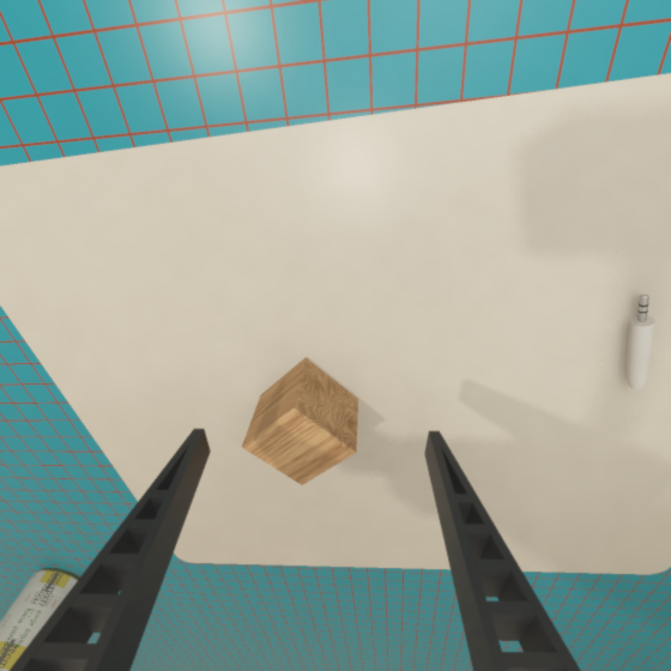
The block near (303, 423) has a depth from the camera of 0.173 m.
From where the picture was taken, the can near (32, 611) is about 0.351 m away.
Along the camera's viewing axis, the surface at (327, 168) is 0.150 m out.
